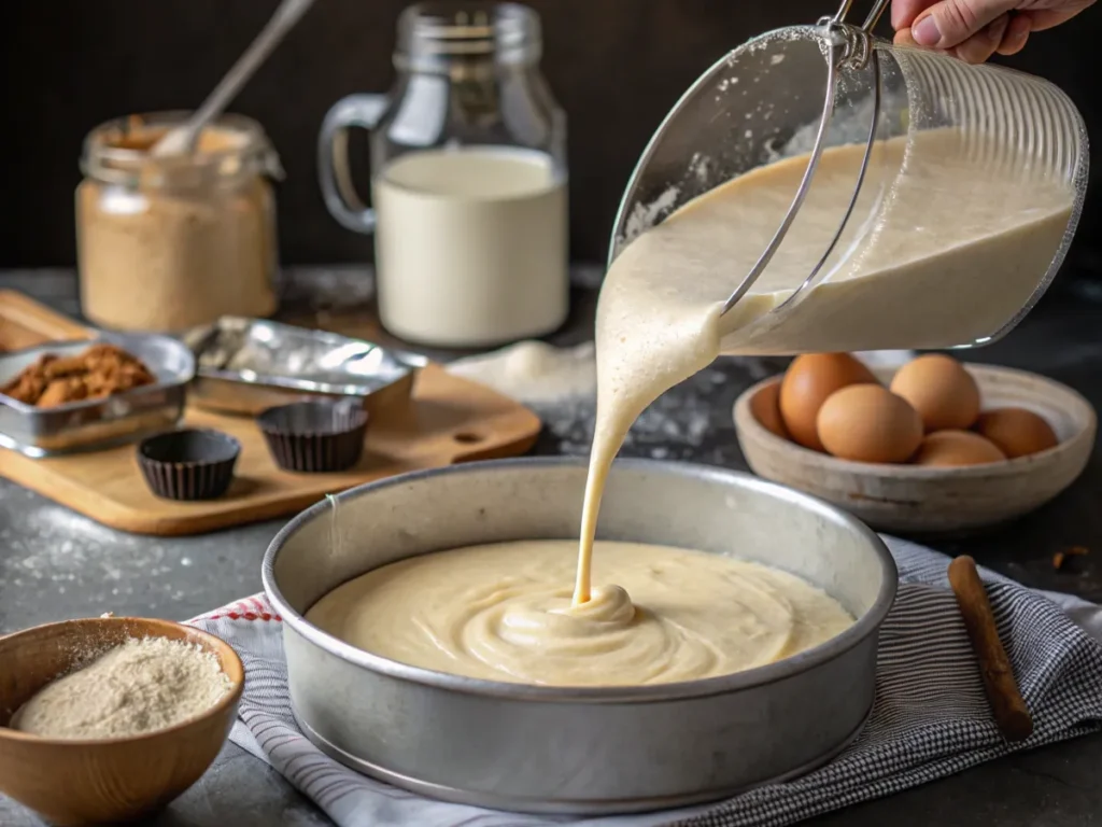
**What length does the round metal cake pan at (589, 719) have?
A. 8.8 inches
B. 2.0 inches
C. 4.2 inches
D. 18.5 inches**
A. 8.8 inches

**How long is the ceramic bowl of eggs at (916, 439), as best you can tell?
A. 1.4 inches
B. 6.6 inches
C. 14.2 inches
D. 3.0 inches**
B. 6.6 inches

